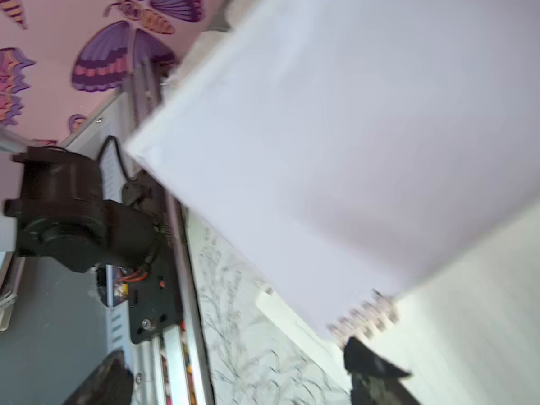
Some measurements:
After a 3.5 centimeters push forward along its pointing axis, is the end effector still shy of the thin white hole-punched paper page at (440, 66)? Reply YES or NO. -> YES
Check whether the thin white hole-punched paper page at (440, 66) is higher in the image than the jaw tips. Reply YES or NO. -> YES
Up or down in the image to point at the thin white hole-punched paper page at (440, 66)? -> up
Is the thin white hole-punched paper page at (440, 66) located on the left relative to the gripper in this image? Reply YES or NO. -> NO
